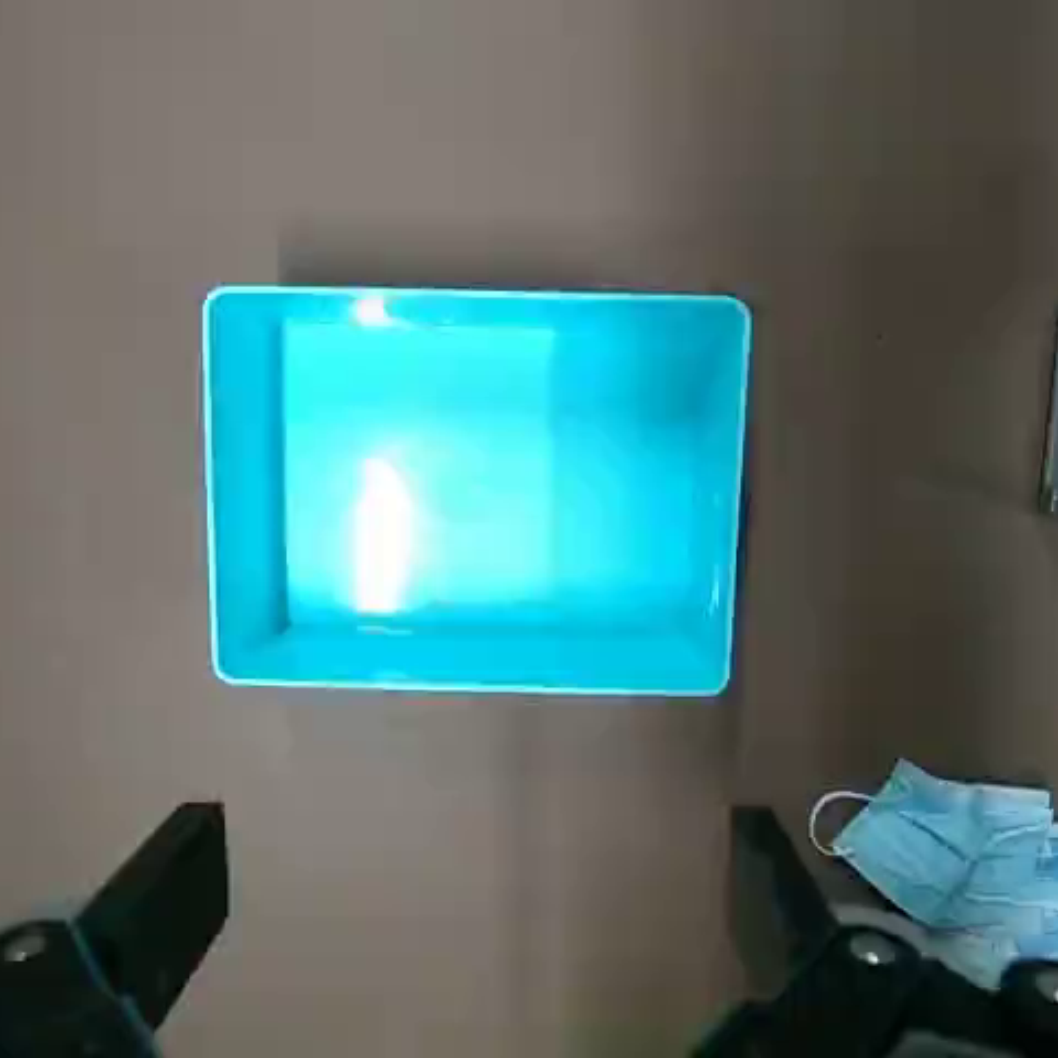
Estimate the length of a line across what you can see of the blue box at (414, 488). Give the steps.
Real size ≈ 32.4 cm
Edge pixels: (207, 484), (740, 496)
Size in pixels = √((740 − 207)² + (496 − 484)²) = 533 px
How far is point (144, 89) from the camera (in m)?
0.57
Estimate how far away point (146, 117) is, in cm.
57.8
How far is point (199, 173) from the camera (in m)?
0.58
